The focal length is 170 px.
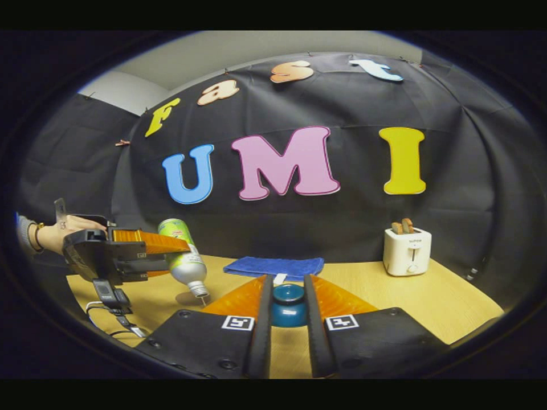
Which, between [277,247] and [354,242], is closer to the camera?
[354,242]

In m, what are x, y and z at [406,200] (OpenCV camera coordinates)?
(0.418, -0.029, 0.421)

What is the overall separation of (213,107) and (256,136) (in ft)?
1.015

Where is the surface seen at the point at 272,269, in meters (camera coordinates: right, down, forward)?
(-0.008, 0.258, 0.574)

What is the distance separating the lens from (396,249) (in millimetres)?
348

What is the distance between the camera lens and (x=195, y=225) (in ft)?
2.486

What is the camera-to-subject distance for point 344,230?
530 mm

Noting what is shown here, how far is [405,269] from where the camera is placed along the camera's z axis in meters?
0.324

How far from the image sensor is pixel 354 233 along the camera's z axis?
1.702 feet

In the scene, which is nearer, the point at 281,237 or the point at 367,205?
the point at 367,205

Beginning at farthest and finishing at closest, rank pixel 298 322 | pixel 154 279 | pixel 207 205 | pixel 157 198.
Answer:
pixel 157 198, pixel 207 205, pixel 154 279, pixel 298 322

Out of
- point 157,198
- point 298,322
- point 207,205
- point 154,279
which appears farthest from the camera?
point 157,198

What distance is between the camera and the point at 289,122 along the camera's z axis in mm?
507

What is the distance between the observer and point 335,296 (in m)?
0.093

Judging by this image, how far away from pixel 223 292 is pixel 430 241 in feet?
2.017

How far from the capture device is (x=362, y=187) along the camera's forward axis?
475 mm

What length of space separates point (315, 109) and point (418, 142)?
0.366 m

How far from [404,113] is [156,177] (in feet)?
3.931

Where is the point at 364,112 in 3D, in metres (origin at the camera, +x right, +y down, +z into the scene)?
(0.278, -0.349, 0.408)

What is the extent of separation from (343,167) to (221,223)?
527 mm

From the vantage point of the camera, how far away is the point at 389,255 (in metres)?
0.385

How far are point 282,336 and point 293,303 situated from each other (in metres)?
0.214

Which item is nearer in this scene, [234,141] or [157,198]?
[234,141]
